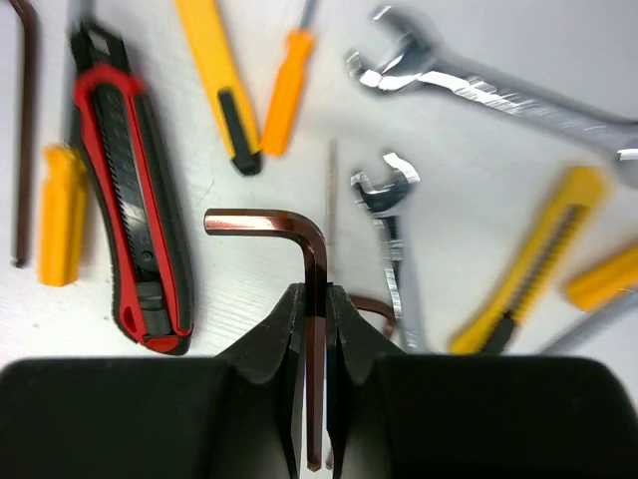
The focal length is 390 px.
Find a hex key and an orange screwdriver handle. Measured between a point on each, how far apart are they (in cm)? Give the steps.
Hex key: at (235, 222), depth ≈ 12.2 cm
Orange screwdriver handle: at (291, 79), depth ≈ 15.8 cm
Gap across the image ≈ 6.1 cm
Depth gap = 15.8 − 12.2 = 3.6 cm
Straight-line distance = √(gap across the image² + depth gap²) = √(6.1² + 3.6²) = 7.1 cm
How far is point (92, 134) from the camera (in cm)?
15.5
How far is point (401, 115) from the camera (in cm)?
17.3
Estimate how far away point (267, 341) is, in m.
0.089
